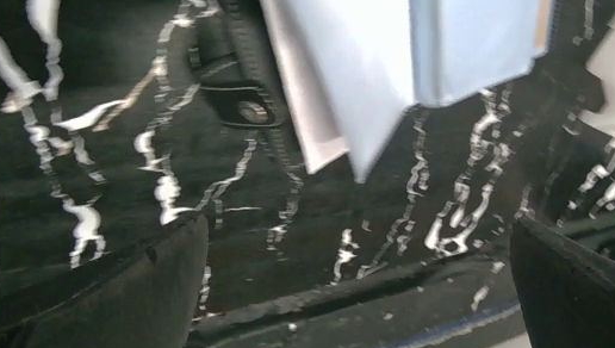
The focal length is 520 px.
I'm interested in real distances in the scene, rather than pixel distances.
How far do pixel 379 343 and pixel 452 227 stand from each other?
117 mm

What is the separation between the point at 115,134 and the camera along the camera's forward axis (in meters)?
0.202

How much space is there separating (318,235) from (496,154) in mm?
118

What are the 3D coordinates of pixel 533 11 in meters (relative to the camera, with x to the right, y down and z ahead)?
(0.104, -0.075, 0.226)

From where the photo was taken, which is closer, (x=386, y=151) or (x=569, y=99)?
(x=386, y=151)

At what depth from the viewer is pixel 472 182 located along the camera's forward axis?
308 mm

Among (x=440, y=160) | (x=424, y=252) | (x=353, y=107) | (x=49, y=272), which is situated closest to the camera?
(x=353, y=107)

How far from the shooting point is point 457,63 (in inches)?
8.92

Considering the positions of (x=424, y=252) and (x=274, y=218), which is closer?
(x=274, y=218)

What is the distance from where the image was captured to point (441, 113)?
0.859 feet

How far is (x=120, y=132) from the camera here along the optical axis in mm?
202

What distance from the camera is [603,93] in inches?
10.66

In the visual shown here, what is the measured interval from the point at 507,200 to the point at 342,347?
0.507 feet

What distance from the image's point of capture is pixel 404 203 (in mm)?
294

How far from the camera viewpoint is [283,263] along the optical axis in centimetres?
28.4

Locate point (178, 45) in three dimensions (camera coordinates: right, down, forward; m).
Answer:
(-0.046, -0.046, 0.190)

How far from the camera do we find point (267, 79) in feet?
0.651

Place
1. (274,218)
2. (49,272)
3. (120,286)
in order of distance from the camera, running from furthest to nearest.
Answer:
(274,218) > (49,272) > (120,286)

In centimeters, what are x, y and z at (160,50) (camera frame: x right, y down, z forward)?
(-5.2, -4.4, 18.9)

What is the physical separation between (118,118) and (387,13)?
10.9 cm

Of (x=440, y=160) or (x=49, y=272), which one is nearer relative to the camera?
(x=49, y=272)

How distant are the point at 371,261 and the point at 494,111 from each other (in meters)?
0.116

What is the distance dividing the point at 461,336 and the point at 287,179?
0.268 m
